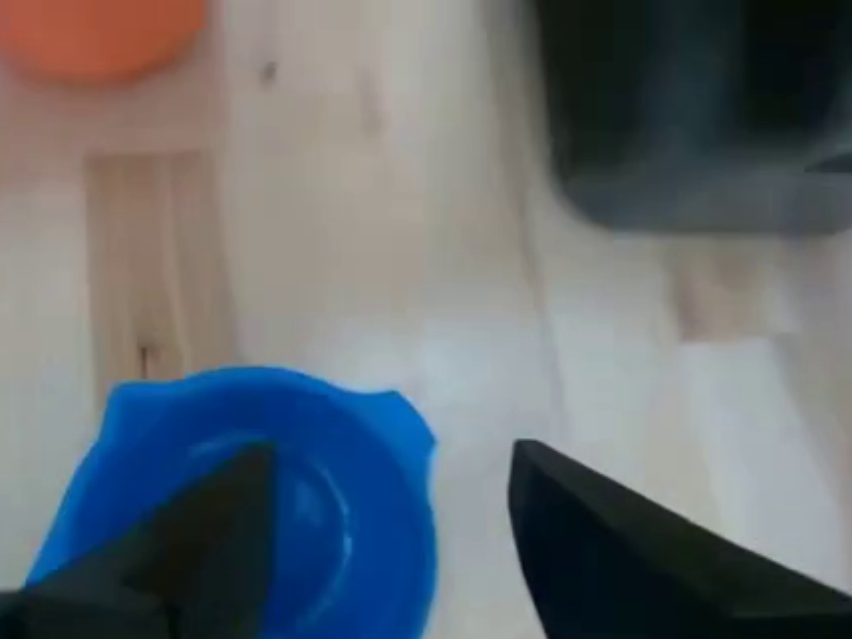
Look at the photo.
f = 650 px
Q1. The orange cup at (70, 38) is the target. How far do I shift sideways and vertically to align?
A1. 8.0cm left and 7.6cm up

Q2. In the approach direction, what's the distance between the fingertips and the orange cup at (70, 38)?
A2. 9.0cm

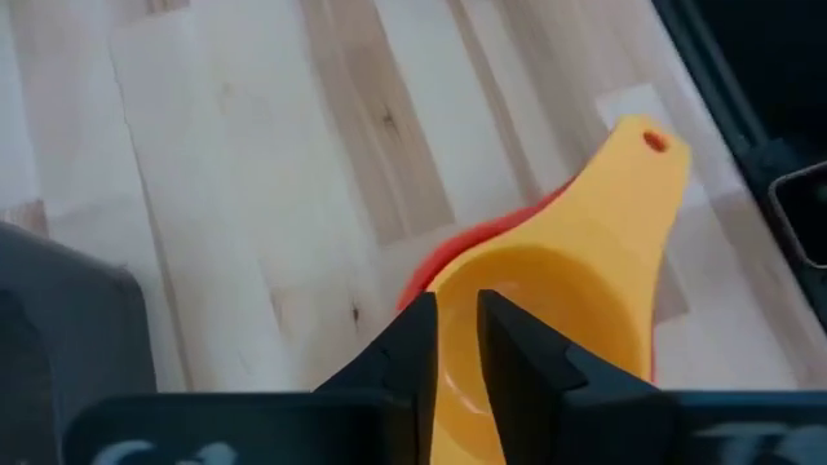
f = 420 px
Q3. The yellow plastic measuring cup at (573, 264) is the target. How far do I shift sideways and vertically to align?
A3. 3.6cm right and 0.5cm up

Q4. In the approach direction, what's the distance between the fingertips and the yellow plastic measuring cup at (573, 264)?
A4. 1.8cm

